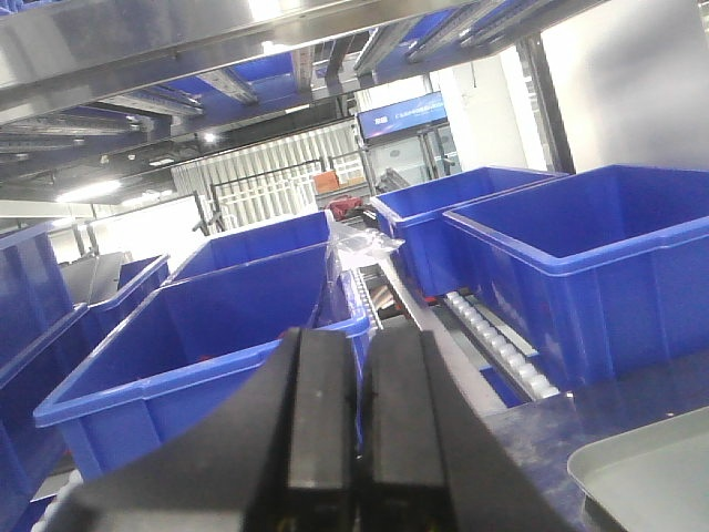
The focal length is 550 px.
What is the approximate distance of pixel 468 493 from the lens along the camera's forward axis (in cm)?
6.9

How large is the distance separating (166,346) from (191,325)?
10.6cm

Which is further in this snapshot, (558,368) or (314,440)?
(558,368)

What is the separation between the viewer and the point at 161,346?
1138 mm

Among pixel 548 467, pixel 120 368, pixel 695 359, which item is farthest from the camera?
pixel 120 368

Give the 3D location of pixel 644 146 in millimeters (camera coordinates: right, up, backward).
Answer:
(655, 200, -1181)

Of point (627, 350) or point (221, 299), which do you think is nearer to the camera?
point (627, 350)

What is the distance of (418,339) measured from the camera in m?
0.110

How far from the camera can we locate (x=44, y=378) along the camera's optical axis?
3.687ft

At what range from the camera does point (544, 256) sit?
62.3cm

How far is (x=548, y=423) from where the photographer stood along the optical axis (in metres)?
0.535

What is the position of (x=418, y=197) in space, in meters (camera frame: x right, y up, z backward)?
(0.214, 0.115, -1.490)

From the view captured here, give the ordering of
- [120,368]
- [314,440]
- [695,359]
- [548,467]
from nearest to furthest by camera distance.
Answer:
[314,440], [548,467], [695,359], [120,368]

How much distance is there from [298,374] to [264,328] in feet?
3.891

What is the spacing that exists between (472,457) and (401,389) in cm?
1.9

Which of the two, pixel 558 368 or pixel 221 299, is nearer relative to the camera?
pixel 558 368

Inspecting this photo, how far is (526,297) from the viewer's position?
685 mm

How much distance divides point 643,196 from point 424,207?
595mm

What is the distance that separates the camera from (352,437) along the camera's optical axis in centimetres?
8.8

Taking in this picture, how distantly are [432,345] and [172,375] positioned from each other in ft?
1.690

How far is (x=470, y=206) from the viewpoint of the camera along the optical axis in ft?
3.040

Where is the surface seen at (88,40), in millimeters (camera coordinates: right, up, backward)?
(-242, 192, -529)
